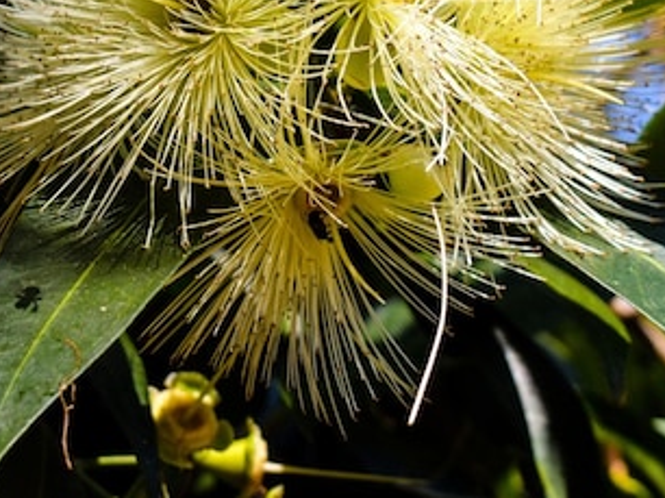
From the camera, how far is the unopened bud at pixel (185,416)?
Its depth is about 308 millimeters.
